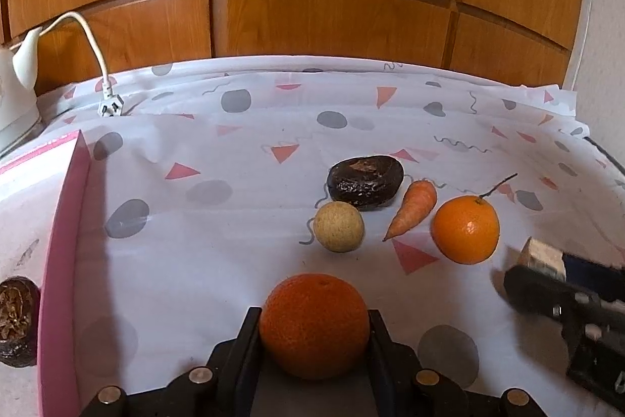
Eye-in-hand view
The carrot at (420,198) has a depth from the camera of 17.9 centimetres.
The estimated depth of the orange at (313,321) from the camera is 9.3 centimetres.
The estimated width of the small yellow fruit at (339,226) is 2.6 centimetres.
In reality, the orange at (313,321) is 3.7 centimetres wide.
